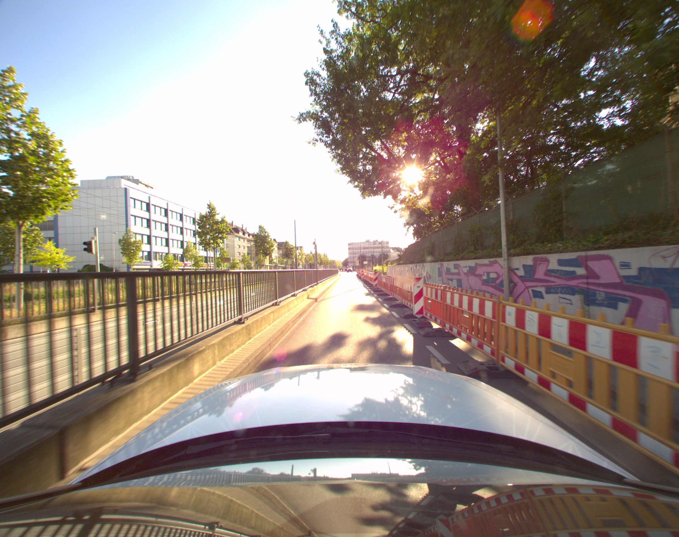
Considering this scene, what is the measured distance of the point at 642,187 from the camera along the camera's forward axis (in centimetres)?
557

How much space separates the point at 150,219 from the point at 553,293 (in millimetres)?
66119

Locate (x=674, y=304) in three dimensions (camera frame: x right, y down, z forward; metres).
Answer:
(4.92, 0.55, 3.78)

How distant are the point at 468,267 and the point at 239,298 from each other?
884 centimetres

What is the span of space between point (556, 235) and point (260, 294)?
8832mm

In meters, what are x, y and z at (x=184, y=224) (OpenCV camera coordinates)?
(-40.06, -10.62, 63.77)

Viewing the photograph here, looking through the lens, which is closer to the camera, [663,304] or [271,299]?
[663,304]

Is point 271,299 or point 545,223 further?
point 545,223

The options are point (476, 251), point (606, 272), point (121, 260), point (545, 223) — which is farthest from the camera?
point (121, 260)

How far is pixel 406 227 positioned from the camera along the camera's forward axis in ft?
165

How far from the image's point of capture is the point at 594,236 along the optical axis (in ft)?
18.5

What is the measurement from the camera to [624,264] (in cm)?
445

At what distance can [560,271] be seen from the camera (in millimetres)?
5793

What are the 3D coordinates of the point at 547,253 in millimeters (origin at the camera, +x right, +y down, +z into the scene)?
(5070, -342, 6333)

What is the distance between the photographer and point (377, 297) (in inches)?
520

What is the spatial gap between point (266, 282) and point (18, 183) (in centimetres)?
662

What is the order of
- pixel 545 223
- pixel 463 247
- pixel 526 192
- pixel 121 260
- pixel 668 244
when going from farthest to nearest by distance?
pixel 121 260
pixel 463 247
pixel 526 192
pixel 545 223
pixel 668 244

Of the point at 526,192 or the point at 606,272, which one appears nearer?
the point at 606,272

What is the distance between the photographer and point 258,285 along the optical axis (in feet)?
19.7

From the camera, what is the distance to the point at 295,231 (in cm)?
4312

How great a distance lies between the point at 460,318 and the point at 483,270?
4.99m

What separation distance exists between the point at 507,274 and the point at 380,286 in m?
9.95

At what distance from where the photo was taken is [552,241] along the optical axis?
7.99 meters
